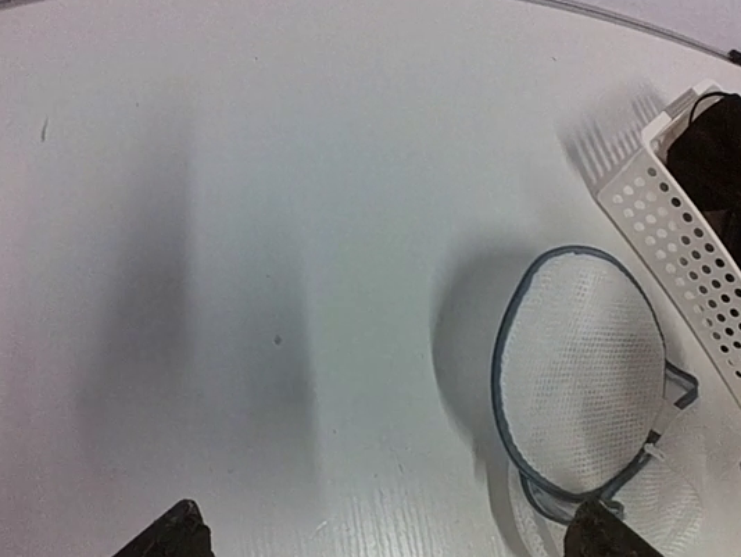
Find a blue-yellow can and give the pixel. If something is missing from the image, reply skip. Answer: skip
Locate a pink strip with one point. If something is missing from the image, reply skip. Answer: skip
